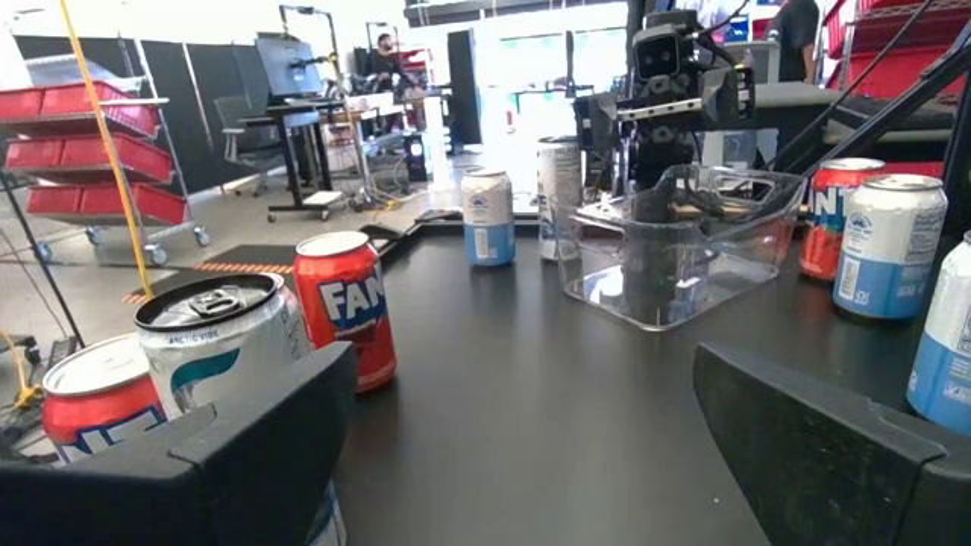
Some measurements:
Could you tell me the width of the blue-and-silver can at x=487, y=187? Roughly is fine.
Around 6 centimetres.
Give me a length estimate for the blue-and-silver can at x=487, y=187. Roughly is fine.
Around 12 centimetres.
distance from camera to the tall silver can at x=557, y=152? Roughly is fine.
Around 60 centimetres.
